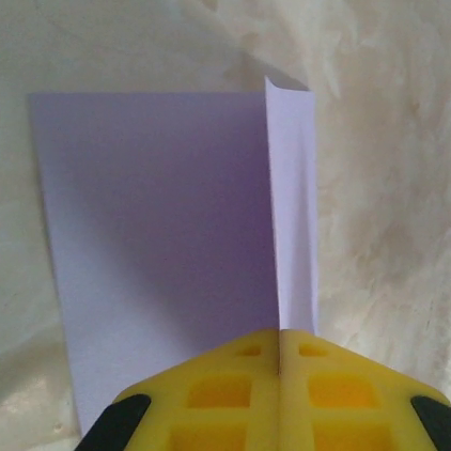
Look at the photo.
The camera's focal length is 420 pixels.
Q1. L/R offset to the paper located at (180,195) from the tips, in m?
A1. left by 0.027

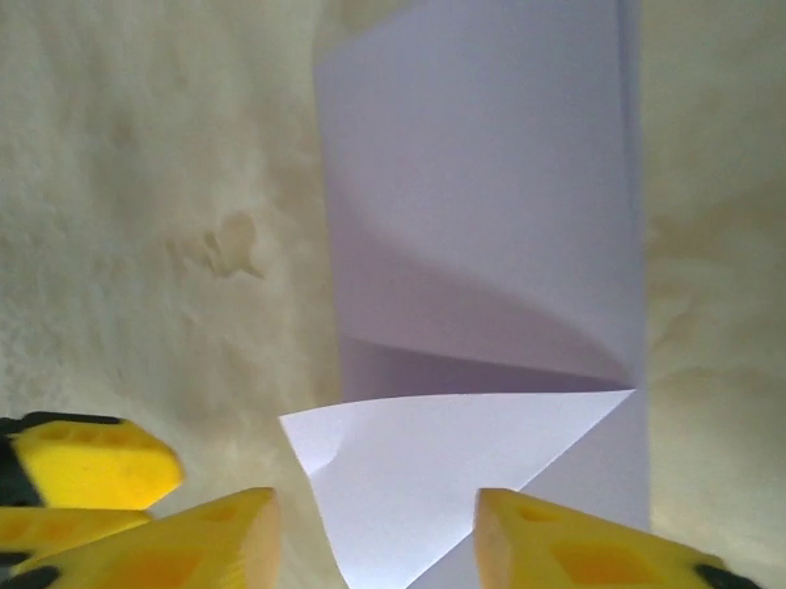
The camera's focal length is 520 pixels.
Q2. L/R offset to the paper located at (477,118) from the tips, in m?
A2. right by 0.027

